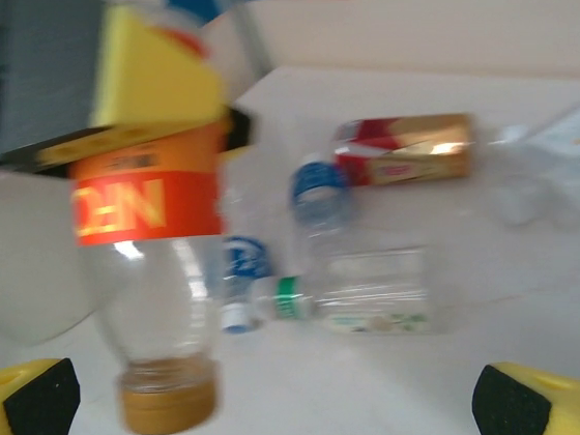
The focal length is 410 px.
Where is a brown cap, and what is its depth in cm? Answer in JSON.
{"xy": [169, 411], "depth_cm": 14.9}
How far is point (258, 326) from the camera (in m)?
0.40
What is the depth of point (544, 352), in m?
0.29
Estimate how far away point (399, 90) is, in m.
0.59
